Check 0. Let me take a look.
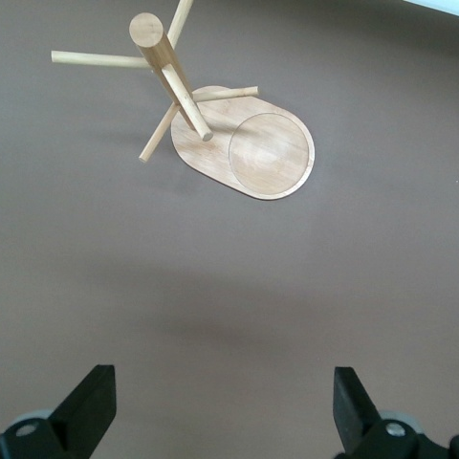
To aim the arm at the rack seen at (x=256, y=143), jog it 2.0 centimeters to the right and 16.0 centimeters up.
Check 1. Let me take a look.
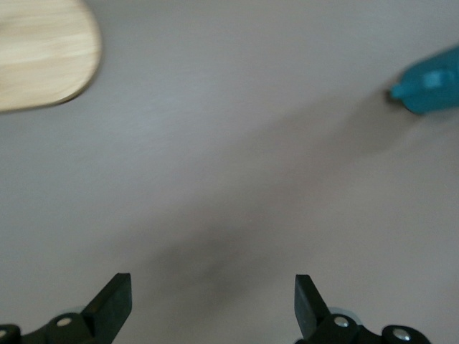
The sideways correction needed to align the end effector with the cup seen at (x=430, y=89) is 25.5 centimeters to the right.
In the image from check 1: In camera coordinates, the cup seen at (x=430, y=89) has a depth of 33.9 centimeters.
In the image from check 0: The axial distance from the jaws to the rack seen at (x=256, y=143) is 39.8 centimeters.
